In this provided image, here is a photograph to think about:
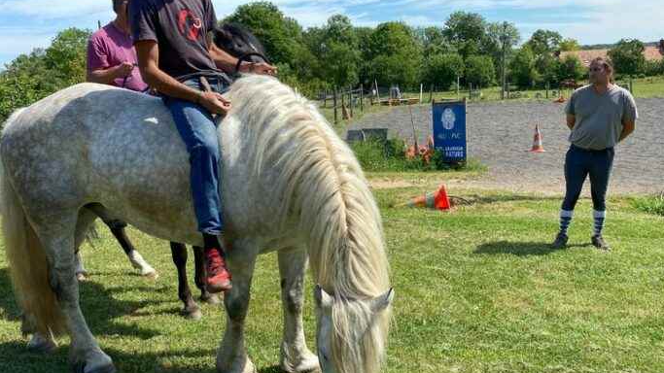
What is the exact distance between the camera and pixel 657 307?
449cm

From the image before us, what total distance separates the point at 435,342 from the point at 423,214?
417cm

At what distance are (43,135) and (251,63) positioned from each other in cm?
138

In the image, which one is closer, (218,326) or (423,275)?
(218,326)

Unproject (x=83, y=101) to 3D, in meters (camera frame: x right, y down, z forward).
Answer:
(-1.51, -0.52, 3.43)

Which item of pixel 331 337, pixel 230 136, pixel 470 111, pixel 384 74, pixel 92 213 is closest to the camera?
pixel 331 337

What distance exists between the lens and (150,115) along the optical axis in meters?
3.27

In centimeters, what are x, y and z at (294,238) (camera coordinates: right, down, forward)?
(-22, 30, 324)

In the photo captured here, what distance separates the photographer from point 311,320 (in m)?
4.41

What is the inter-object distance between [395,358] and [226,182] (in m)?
1.61

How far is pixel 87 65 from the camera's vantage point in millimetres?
4610

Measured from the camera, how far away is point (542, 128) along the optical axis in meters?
21.5

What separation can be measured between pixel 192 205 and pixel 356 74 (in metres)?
46.6

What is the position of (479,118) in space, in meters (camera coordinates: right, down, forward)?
(7.33, -3.35, 28.18)

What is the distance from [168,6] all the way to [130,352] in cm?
233

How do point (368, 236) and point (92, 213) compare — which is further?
point (92, 213)

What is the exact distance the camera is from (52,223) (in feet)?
11.5

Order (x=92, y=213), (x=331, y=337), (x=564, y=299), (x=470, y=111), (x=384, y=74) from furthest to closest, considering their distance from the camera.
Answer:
(x=384, y=74) > (x=470, y=111) > (x=564, y=299) > (x=92, y=213) > (x=331, y=337)

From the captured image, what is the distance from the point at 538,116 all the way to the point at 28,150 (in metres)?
27.5

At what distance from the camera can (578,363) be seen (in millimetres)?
3568

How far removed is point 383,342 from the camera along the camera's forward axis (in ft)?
8.00

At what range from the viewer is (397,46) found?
66.8m

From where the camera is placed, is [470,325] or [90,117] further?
[470,325]
